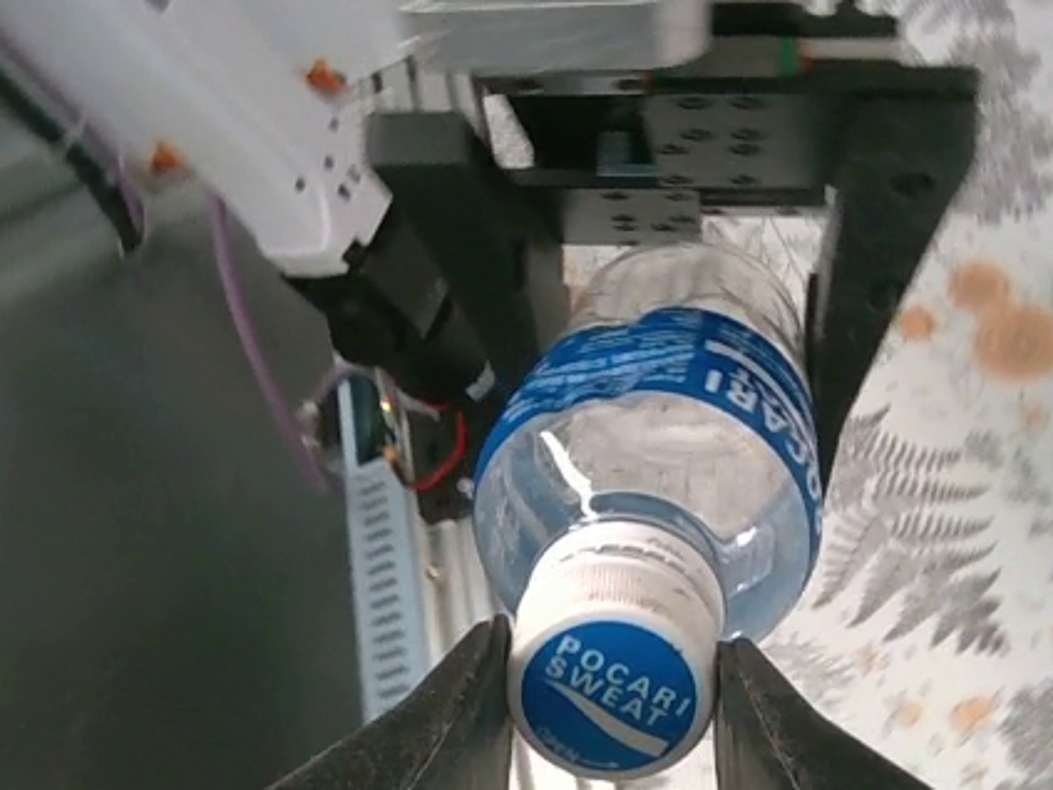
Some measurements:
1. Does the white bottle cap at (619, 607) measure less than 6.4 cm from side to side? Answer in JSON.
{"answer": true}
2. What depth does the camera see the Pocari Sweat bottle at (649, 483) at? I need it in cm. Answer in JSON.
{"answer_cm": 16.2}
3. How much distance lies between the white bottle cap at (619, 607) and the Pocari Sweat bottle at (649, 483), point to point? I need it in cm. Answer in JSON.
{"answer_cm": 3.6}
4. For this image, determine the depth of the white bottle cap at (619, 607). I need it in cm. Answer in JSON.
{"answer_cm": 13.2}
